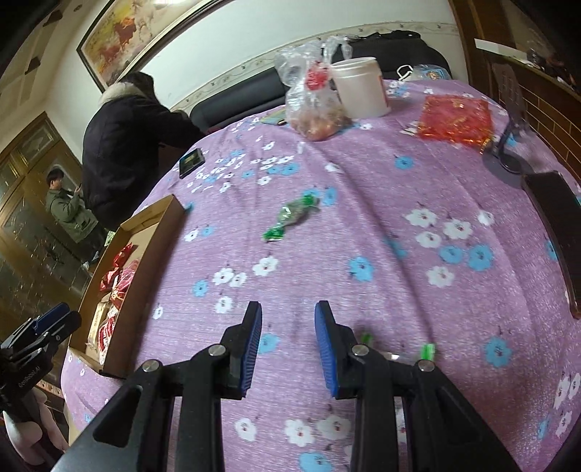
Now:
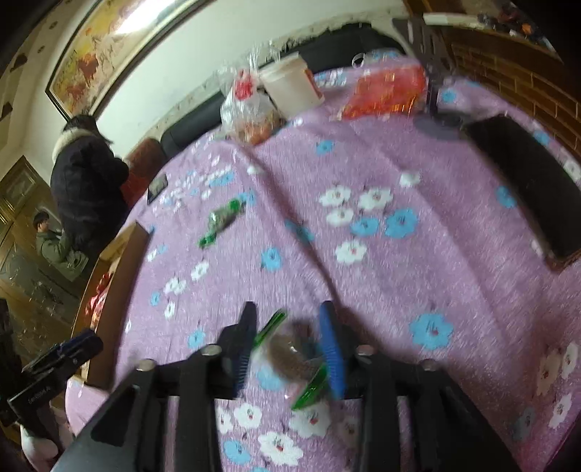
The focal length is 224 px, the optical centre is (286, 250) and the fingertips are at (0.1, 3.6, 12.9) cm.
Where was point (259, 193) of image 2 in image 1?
[346, 195]
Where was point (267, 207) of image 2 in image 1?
[359, 214]
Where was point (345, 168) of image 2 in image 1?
[428, 191]
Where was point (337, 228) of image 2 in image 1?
[427, 250]
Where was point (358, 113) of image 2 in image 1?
[433, 135]
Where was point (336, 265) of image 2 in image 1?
[428, 287]
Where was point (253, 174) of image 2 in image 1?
[335, 172]
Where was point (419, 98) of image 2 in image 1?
[490, 136]
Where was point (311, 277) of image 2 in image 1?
[406, 294]
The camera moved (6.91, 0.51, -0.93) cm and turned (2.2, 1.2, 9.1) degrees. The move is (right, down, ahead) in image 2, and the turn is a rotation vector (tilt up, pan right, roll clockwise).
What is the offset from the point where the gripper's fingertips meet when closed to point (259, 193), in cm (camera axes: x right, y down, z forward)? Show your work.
Match in image 1: (346, 195)
Lens distortion: small
With the camera's turn undone = (346, 195) rotated by (-2.2, -1.2, -9.1) degrees = (332, 196)
Disparity in x = 332 − 259 = 73 px
Pixels from centre = 332 − 286 = 46 px
Depth = (focal length × move right − pixels from centre × move ahead) ÷ disparity = (224 × 6.91 − 46 × (-0.93)) ÷ 73 = (1547.84 − (-42.78)) ÷ 73 = 1590.62 ÷ 73 = 21.8 cm
Right of the camera ≈ -2.7 cm
Down from the camera ≈ -5.8 cm
Offset = (right, down, depth) − fingertips = (-2.7, -5.8, 21.8) − (0.1, 3.6, 12.9) = (-2.8, -9.4, 8.9) cm
Between the fingers? no
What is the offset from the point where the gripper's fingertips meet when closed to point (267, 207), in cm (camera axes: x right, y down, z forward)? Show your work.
Match in image 1: (359, 214)
Lens distortion: small
With the camera's turn undone = (359, 214) rotated by (-2.2, -1.2, -9.1) degrees = (348, 212)
Disparity in x = 348 − 267 = 81 px
Pixels from centre = 348 − 286 = 62 px
Depth = (focal length × move right − pixels from centre × move ahead) ÷ disparity = (224 × 6.91 − 62 × (-0.93)) ÷ 81 = (1547.84 − (-57.66)) ÷ 81 = 1605.5 ÷ 81 = 19.8 cm
Right of the camera = (x − centre x) × depth ÷ focal length = (267 − 286) × 19.8 ÷ 224 = -1.7 cm
Down from the camera = (y − centre y) × depth ÷ focal length = (207 − 250) × 19.8 ÷ 224 = -3.8 cm
Offset = (right, down, depth) − fingertips = (-1.7, -3.8, 19.8) − (0.1, 3.6, 12.9) = (-1.8, -7.4, 6.9) cm
Between the fingers? no
